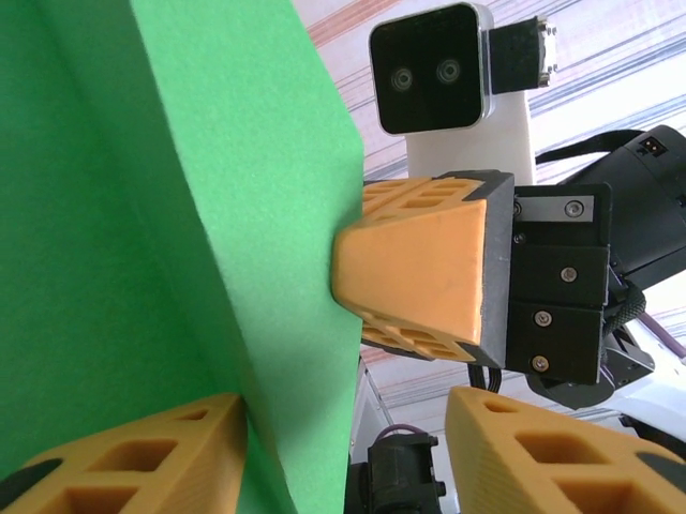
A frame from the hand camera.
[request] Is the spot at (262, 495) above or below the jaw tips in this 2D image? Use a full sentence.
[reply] In the 2D image, the spot at (262, 495) is below the jaw tips.
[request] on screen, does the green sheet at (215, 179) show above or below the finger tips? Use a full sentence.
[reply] In the photo, the green sheet at (215, 179) is above the finger tips.
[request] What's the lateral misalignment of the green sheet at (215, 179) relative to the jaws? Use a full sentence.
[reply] The lateral shift required before the jaws line up with the green sheet at (215, 179) is 0.8 inches left.
